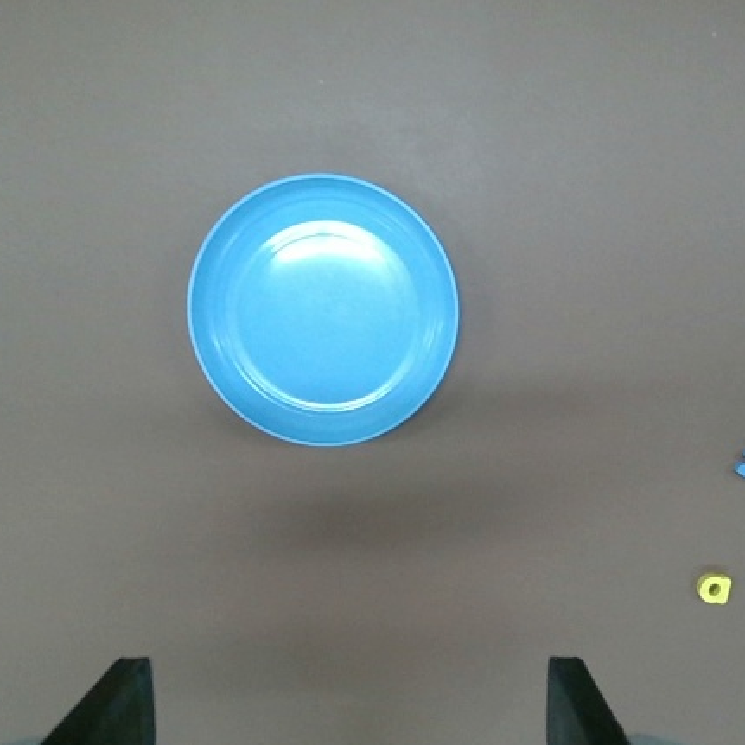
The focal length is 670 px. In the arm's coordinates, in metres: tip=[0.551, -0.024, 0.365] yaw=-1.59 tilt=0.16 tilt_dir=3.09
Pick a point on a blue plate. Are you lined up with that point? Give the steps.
Blue plate: at (325, 298)
Spot straight below the gripper: (383, 382)
Offset right in the image ≈ -0.042 m
Offset up in the image ≈ 0.065 m
Image right, in the arm's axes = (cos(yaw), sin(yaw)) = (cos(-1.59), sin(-1.59)) = (-0.019, -1.000)
Image up, in the arm's axes = (-sin(yaw), cos(yaw)) = (1.000, -0.019)
Move = offset right × image right + offset up × image up = -0.042 × (-0.019, -1.000) + 0.065 × (1.000, -0.019) = (0.066, 0.041) m
New position = tip + move = (0.551, -0.024) + (0.066, 0.041) = (0.617, 0.017) m
Length of the move = √(0.066² + 0.041²) = 0.078 m
Lined up (within 0.02 m)? 0.078 ≥ 0.02, so no
